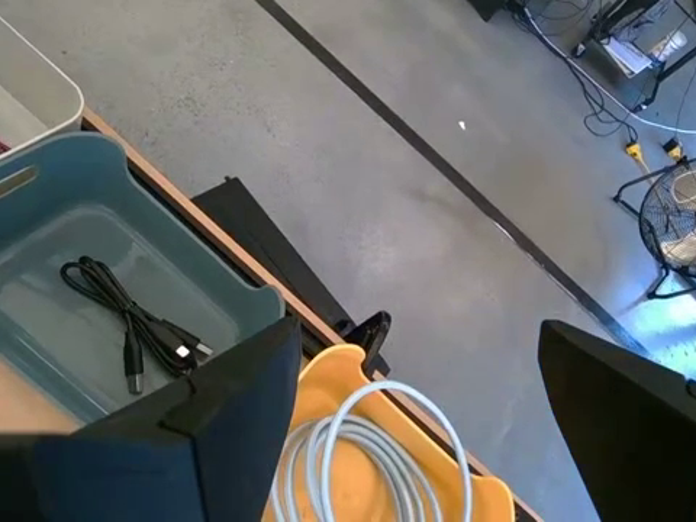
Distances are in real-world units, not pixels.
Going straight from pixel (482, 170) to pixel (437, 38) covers 70.9cm.
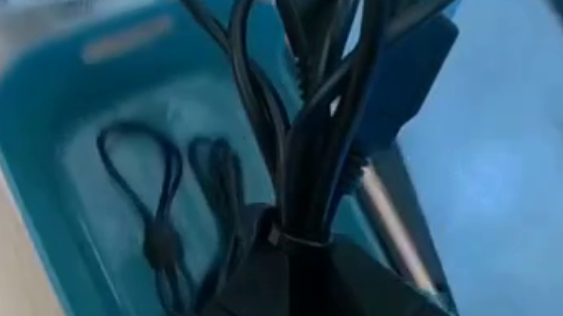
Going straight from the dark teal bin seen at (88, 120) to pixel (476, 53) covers 135.0cm.
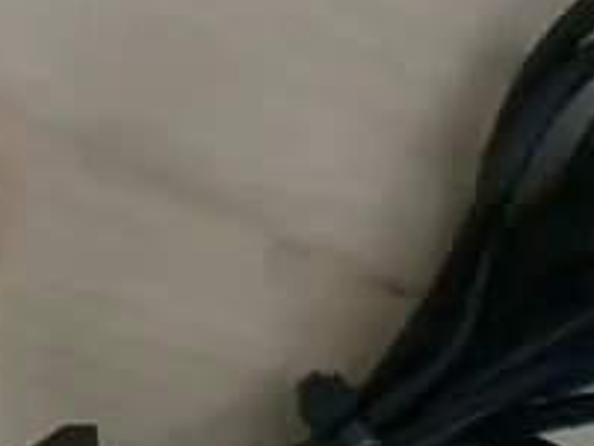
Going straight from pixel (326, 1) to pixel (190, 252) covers 3.3cm.
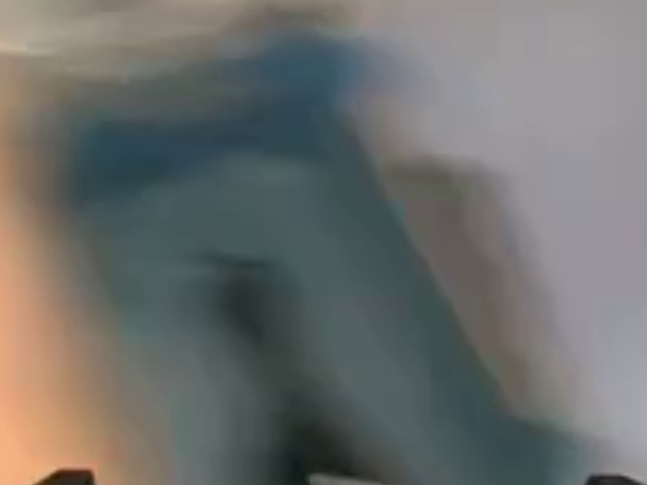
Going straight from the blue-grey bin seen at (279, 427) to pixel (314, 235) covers 8.3cm.
